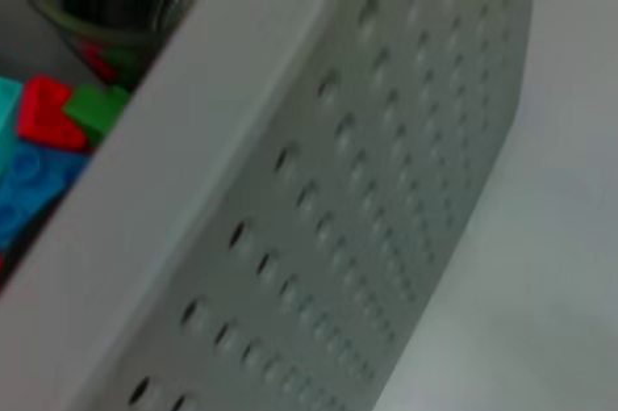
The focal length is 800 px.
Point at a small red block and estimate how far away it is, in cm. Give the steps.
Pixel: (42, 121)
Edge pixels: (47, 144), (62, 84)
Apparent span = sqrt((62 - 47)^2 + (144 - 84)^2) = 62 px
Actual span: about 1.8 cm
Distance = focal length * actual span / apparent span = 800 * 1.8 / 62 = 23.2 cm
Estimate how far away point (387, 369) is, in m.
0.197
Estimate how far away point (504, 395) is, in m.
0.213
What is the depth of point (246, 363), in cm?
11.1
